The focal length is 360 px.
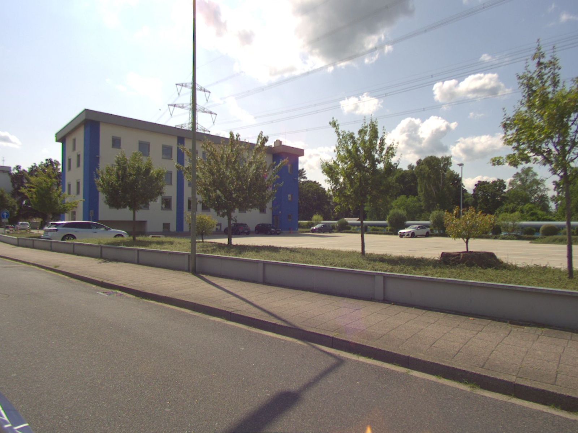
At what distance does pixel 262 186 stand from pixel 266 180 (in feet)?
0.91

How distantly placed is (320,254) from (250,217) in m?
45.5

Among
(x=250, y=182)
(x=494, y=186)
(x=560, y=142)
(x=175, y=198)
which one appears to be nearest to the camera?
(x=560, y=142)

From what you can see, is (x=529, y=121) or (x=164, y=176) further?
(x=164, y=176)

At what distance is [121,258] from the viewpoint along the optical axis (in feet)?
36.1

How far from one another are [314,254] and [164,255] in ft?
18.8

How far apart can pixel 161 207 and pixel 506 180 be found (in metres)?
72.1

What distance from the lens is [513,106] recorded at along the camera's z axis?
6926mm

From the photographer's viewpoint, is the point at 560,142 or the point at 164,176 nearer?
the point at 560,142

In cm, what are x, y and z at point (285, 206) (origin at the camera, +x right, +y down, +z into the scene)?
(-52, -145, 5445)

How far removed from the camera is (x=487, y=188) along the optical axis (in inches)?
3110

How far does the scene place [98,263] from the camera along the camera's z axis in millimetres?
10017

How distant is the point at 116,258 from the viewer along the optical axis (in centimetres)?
1072

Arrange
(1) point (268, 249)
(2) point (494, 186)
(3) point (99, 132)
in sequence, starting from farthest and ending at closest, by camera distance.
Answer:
(2) point (494, 186)
(3) point (99, 132)
(1) point (268, 249)

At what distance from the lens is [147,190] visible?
16.6 m

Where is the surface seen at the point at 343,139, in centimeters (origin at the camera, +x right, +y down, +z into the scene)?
(159, -219, 1059)

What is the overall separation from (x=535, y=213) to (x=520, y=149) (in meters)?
52.3

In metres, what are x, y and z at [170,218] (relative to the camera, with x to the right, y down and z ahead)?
(-14.43, 0.29, 43.54)

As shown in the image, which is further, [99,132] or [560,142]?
[99,132]

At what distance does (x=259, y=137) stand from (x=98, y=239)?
7.73 m

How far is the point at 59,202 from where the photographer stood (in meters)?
24.3

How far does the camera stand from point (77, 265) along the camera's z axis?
33.4ft

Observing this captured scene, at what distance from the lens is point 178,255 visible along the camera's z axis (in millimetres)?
10725
